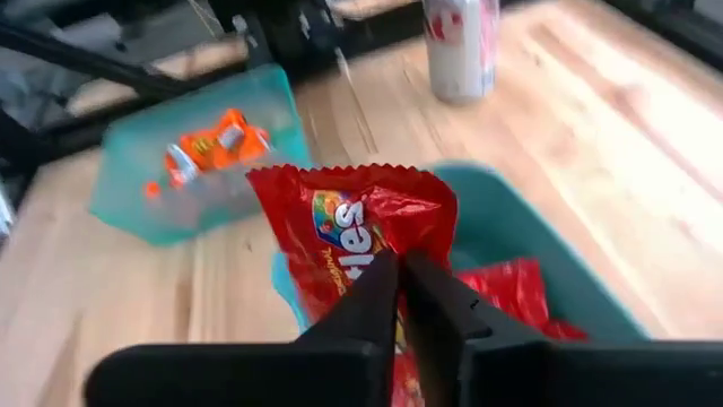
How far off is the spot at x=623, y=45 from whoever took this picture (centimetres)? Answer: Approx. 37.5 centimetres
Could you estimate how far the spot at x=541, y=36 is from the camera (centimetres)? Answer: Approx. 41.5 centimetres
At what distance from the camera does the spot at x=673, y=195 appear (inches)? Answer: Approx. 10.5 inches
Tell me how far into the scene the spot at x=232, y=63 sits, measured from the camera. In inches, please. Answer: Approx. 19.8 inches
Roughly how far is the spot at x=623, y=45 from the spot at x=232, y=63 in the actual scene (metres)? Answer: Approx. 0.470 metres
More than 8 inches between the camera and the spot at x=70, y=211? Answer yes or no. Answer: Yes
